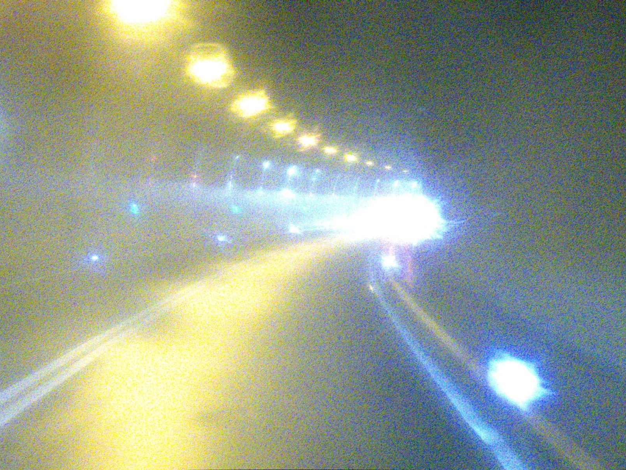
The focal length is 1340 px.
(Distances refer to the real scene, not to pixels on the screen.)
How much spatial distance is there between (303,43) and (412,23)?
167 inches

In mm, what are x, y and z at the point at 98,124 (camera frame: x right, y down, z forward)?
(-6397, -3275, 39855)

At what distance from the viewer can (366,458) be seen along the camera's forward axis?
8.46m

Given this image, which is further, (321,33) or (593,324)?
(321,33)

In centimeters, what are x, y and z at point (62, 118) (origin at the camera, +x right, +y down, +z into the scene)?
(-662, -306, 3524)

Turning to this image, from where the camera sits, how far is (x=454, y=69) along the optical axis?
27.0 metres

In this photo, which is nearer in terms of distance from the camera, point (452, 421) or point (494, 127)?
point (452, 421)

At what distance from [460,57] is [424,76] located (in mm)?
8328

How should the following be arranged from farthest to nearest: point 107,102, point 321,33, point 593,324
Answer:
point 107,102, point 321,33, point 593,324

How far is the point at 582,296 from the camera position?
1408cm

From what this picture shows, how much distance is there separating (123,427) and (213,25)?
17.8m

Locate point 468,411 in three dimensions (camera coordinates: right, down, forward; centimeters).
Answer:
(121, 135, 1041)

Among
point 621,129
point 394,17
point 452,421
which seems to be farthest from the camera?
point 394,17

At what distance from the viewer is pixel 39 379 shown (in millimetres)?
11472

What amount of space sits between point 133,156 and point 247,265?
1203 cm

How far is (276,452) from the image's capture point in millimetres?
8541

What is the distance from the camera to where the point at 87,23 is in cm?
2530

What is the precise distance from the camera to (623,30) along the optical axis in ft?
40.2

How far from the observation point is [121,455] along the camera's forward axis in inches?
327

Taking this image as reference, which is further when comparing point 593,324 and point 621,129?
point 593,324

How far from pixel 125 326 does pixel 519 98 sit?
6624mm

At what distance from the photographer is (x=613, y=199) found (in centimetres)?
1310

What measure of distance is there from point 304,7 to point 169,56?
8284 mm
